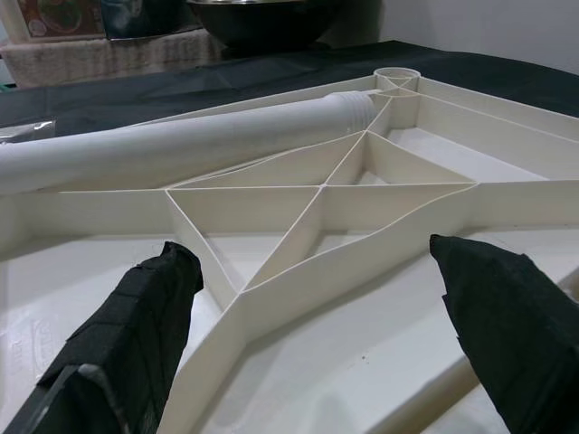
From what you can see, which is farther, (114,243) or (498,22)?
(498,22)

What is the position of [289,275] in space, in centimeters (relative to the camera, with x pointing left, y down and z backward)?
(0.3, 2.8, -16.5)

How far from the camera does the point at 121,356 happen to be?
61 mm

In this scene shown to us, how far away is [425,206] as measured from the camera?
20.6 centimetres

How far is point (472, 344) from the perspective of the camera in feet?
0.276

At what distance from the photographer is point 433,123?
1.222 feet

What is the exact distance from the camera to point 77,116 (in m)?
0.430

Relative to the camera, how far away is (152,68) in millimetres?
935

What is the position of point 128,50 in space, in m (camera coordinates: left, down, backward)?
(0.412, -0.401, -0.896)

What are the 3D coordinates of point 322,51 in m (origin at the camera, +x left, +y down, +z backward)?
(-0.053, -0.317, -0.716)

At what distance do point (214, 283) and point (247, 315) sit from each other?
0.116 feet

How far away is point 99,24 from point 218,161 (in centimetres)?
84.2

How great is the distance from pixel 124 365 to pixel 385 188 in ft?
0.620

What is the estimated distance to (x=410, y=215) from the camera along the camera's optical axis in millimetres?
200

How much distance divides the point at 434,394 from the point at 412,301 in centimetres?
5.3

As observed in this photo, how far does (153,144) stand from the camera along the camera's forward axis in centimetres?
24.7

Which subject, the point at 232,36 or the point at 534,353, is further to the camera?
the point at 232,36

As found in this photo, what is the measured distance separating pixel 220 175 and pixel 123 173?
0.064 metres

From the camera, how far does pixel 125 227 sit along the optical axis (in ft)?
0.751

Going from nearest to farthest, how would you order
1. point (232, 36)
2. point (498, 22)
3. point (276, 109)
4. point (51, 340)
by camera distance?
point (51, 340), point (276, 109), point (498, 22), point (232, 36)

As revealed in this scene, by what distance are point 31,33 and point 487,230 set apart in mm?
1037

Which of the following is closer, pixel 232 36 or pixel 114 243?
pixel 114 243

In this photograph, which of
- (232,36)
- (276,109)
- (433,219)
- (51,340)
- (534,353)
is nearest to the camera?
(534,353)
